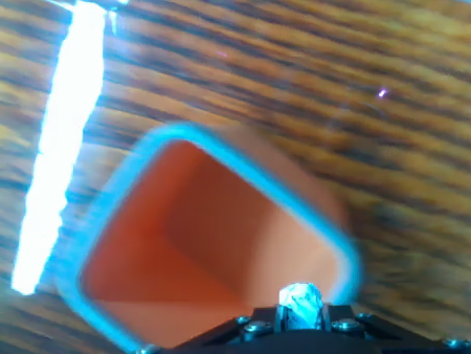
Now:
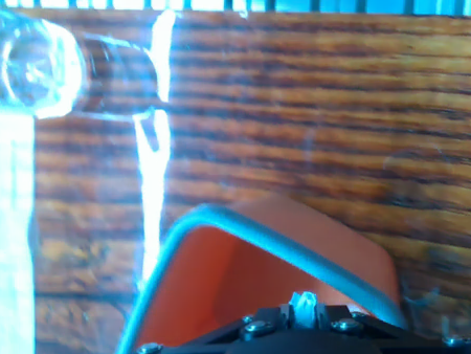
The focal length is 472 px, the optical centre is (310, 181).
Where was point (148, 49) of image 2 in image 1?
out of view
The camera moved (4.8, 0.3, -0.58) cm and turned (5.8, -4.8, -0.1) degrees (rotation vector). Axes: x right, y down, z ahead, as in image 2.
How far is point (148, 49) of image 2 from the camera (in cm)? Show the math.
Match in image 1: out of view, so can't triangulate
Depth ≈ 45.1 cm
